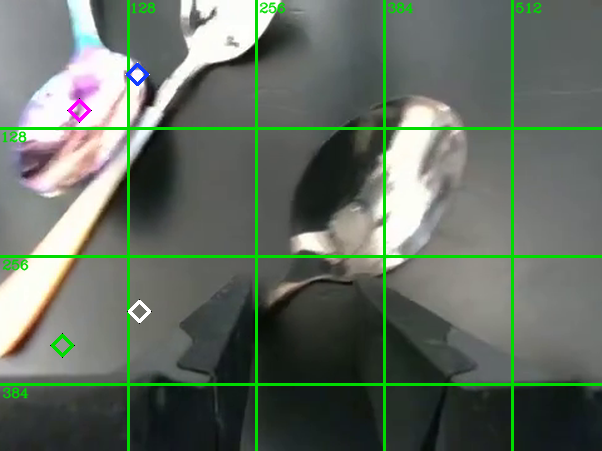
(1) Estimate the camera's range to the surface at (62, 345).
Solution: Roughly 125 mm.
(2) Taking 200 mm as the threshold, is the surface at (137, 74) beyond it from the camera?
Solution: No.
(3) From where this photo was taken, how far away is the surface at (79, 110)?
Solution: Roughly 120 mm.
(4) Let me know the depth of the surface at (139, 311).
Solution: Roughly 125 mm.
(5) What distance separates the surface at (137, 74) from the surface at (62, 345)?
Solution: Roughly 93 mm.
